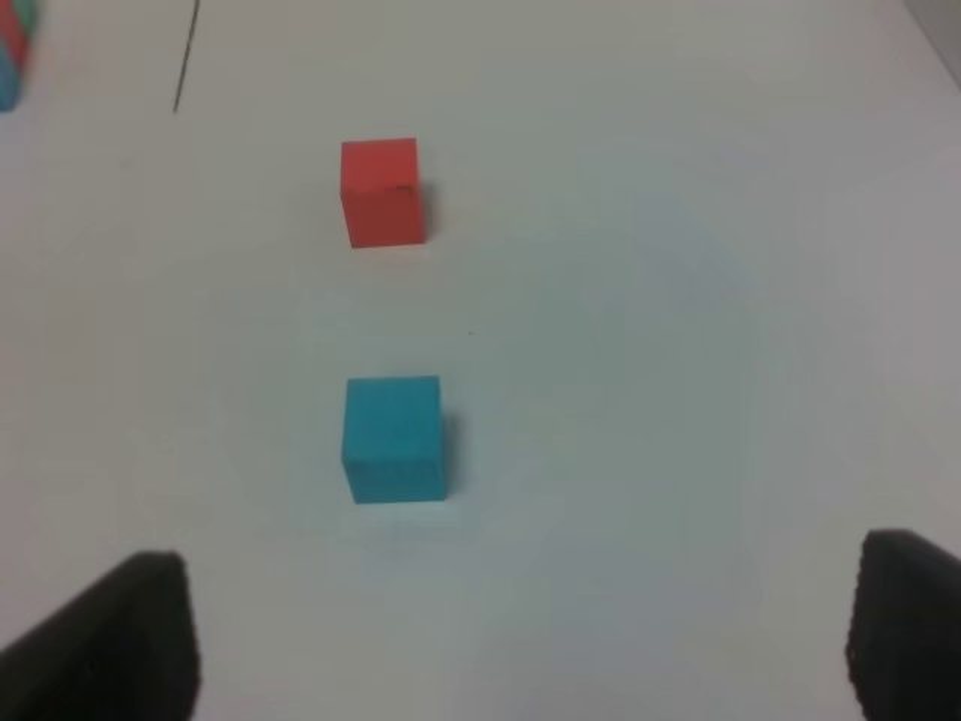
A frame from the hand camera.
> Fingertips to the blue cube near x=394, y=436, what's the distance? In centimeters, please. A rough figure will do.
Distance is 25 cm.
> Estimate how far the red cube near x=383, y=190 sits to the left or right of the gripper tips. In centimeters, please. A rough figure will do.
Around 5 cm to the left.
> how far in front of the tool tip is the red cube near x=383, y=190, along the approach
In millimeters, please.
350 mm ahead.
